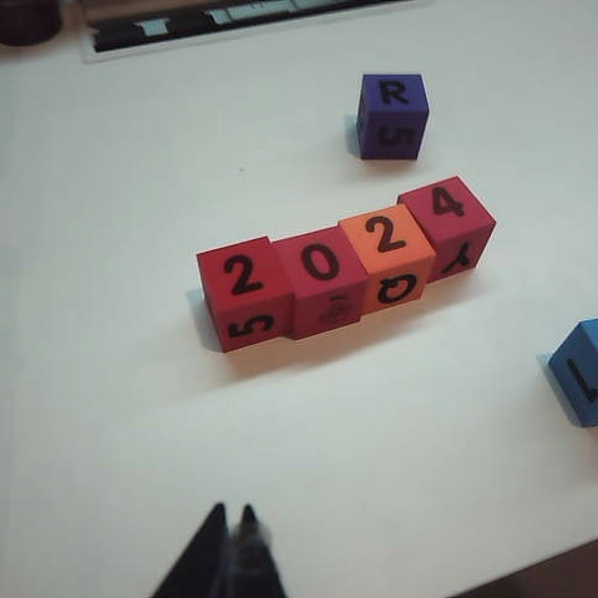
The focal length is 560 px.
Query: Check this for me: is the red block at (324,270) narrower than 0.89 inches?
Result: No.
Query: relative to the red block at (324,270), is the purple block at (394,106) down or up in the photo
Result: Up.
Query: Where the orange block at (391,246) currently is, that's where the red block at (324,270) should go; what's the move in the camera's left/right, up/down and forward/back directions? [inches] Round it.
Result: 2 inches to the right, 1 inch up, 0 inches forward.
Query: Move the purple block at (394,106), not the camera: which way, horizontally, gets it centred in the image?
Result: Left.
